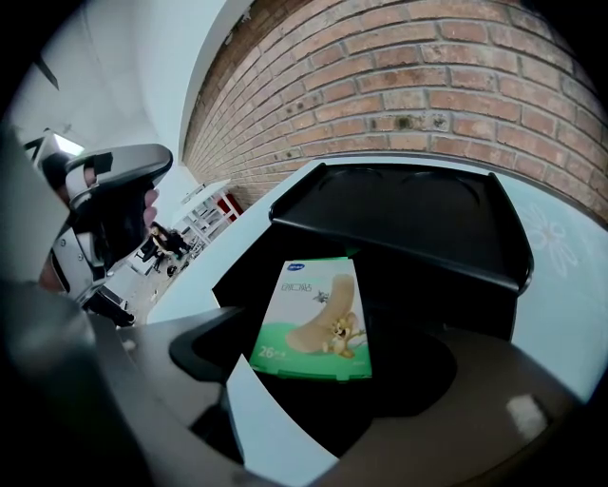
real distance point x=401, y=249 to point x=412, y=142:
40.6 cm.
the black box at pixel x=408, y=222 depth estimate:
9.7 cm.
deeper object, point x=285, y=183 vs point x=267, y=130:
Point x=267, y=130.
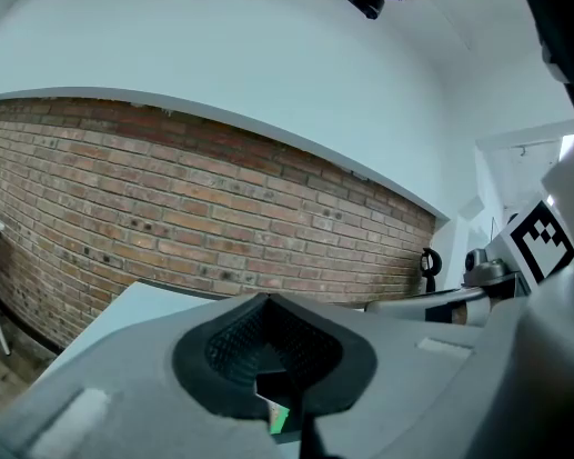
real distance point x=194, y=209 to point x=380, y=246:
95.2 cm.
point x=292, y=156 depth estimate:
66.3 cm.
deeper object, point x=194, y=209 vs point x=380, y=246:
Point x=380, y=246.
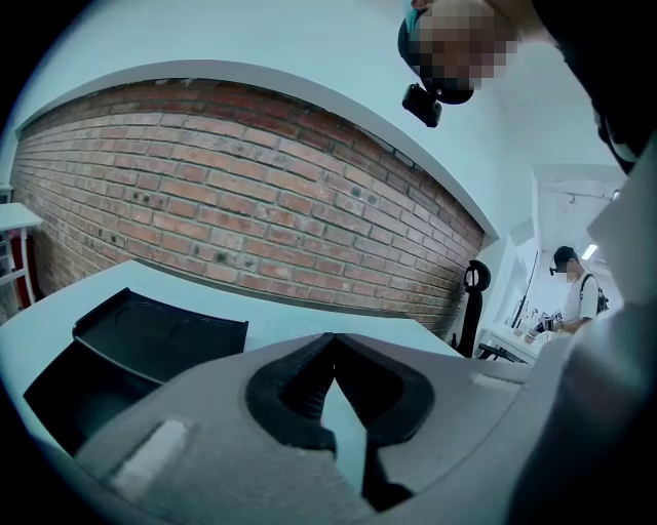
real distance point x=201, y=221 to point x=453, y=290:
133.0 cm.
point x=272, y=287 depth estimate:
50.2 cm.
deeper object, point x=453, y=290 vs point x=201, y=221:
Point x=453, y=290.
